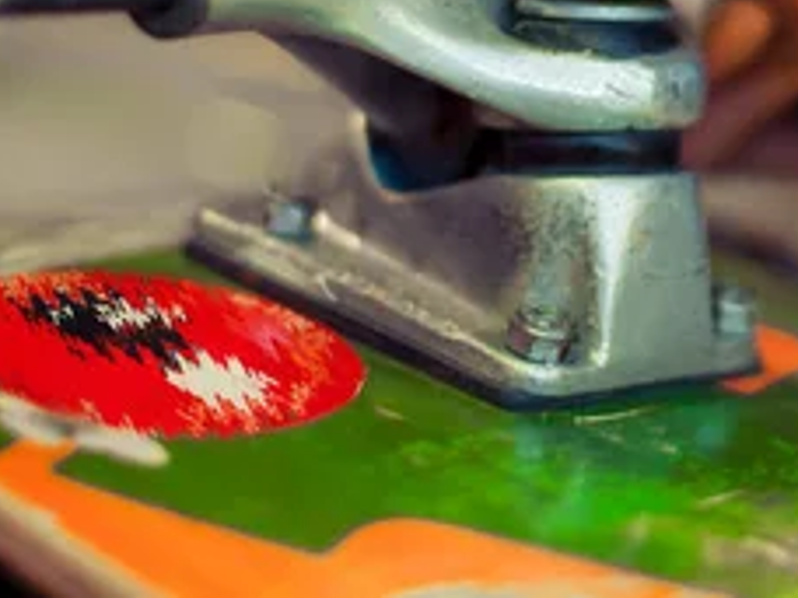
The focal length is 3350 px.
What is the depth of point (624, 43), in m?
0.44
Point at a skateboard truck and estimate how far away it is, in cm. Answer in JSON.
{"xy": [453, 134], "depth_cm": 45.6}
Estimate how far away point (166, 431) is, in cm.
40.3
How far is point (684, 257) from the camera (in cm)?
44.7
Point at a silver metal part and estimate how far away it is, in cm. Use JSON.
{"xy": [502, 278], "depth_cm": 44.3}
